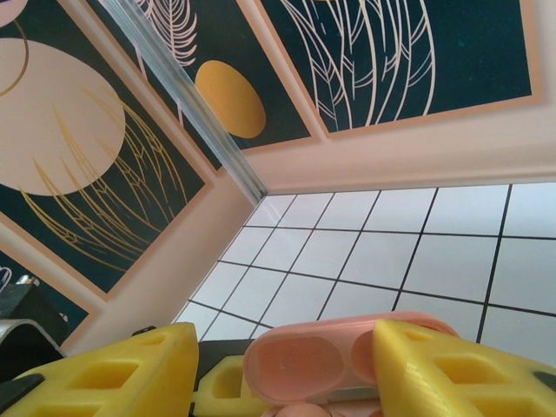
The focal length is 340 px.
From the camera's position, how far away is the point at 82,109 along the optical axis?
0.61 metres

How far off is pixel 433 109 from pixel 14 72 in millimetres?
651

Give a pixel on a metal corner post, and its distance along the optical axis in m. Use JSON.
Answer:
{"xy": [187, 104], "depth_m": 0.740}

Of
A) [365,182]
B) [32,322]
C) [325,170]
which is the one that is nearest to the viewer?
[32,322]

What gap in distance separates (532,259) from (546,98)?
0.20 meters

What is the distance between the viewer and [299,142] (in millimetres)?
696

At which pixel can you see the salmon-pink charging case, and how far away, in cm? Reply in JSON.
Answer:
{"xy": [334, 365], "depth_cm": 9.7}

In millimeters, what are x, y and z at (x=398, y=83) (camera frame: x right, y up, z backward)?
(176, 188, -499)

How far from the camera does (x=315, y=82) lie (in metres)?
0.57

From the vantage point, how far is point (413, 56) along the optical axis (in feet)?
1.51

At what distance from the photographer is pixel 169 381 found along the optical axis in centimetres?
7.3

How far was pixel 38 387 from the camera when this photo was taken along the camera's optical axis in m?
0.06

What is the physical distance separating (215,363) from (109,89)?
0.66m

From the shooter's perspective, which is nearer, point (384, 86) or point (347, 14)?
point (347, 14)

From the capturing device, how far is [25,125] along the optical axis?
550 mm

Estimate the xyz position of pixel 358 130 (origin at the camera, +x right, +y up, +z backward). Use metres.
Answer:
(0.141, 0.142, -0.598)

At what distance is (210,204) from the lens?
0.80 meters

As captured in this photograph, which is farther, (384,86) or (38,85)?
(38,85)

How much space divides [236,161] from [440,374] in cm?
79.0
